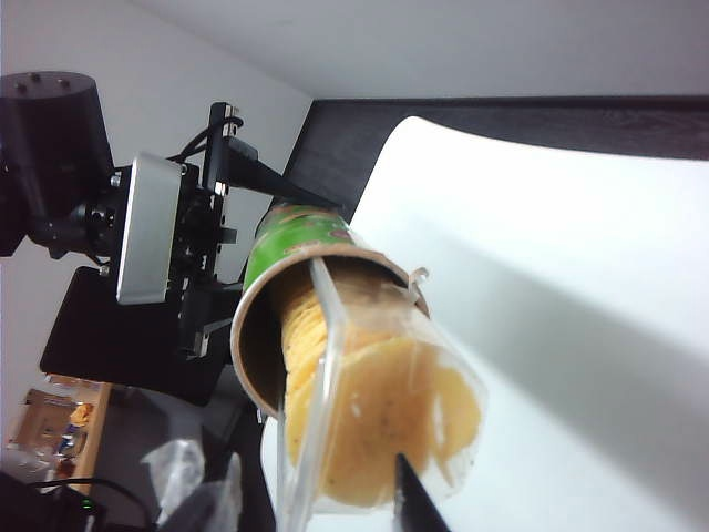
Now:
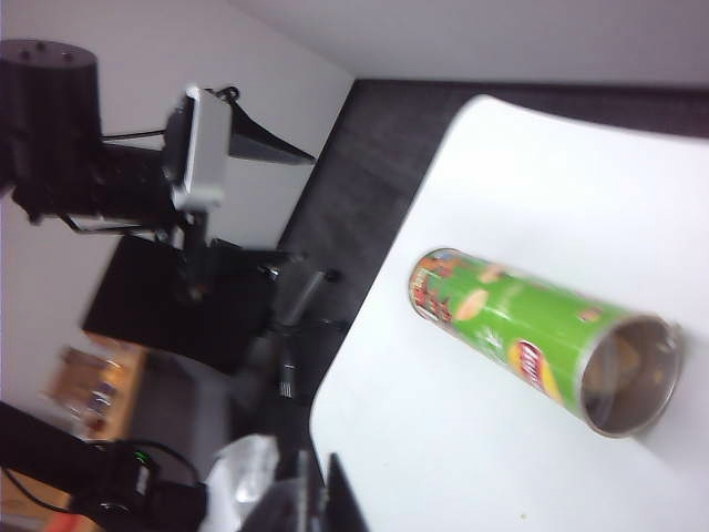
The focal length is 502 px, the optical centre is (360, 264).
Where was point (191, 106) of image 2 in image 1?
moved
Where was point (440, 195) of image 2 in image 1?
[375, 213]
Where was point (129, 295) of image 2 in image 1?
[88, 331]
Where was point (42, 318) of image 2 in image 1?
[3, 361]
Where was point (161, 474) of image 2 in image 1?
[107, 517]
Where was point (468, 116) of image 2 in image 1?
[397, 135]
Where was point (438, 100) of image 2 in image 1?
[393, 117]
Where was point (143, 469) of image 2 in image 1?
[90, 517]
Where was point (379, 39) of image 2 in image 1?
[330, 61]
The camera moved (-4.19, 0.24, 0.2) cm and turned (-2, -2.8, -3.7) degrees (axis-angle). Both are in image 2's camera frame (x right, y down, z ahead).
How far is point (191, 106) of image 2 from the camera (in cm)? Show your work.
Match in image 1: it moved, so can't triangulate
Depth by eye: about 29.2 cm
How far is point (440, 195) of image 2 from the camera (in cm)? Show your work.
Match in image 1: (375, 213)
Lens distortion: small
With the camera's turn undone = (375, 213) rotated by (2, 2.8, 3.7) degrees = (404, 197)
Parallax in x = 404 - 440 = -36 px
Pixels from centre = 404 - 360 = 44 px
Depth = (focal length * move right - pixels from centre * move ahead) / parallax = (502 * (-4.19) - 44 * 0.2) / (-36) = (-2103.38 - 8.8) / (-36) = -2112.18 / (-36) = 58.7 cm
